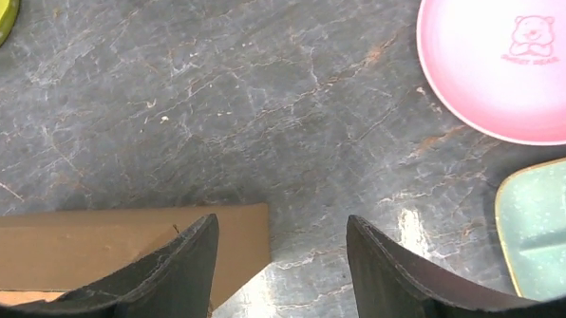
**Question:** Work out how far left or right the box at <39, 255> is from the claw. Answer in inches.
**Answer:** 5.5 left

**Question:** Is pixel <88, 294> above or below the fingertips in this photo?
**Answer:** below

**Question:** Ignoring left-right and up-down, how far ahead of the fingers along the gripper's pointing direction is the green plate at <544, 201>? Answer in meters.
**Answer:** 0.095

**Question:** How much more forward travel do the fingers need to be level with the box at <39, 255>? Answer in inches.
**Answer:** 0.8

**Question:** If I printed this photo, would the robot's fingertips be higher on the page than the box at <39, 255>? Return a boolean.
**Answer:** true

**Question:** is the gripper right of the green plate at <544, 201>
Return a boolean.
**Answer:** false

